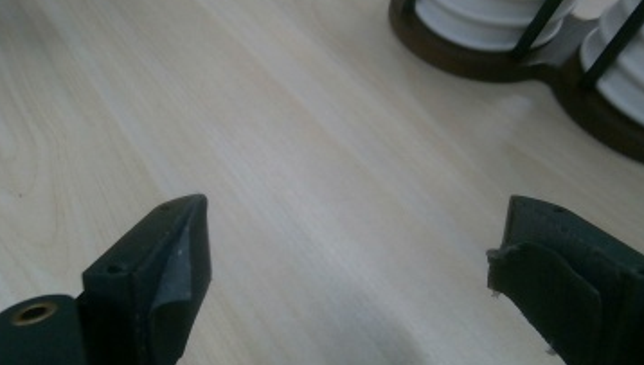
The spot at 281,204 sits 0.170 m from the camera.
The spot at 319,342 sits 0.139 m from the camera.
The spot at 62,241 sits 0.156 m from the camera.
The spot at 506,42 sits 0.209 m from the camera.
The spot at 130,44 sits 0.224 m from the camera.
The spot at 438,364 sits 0.136 m from the camera.
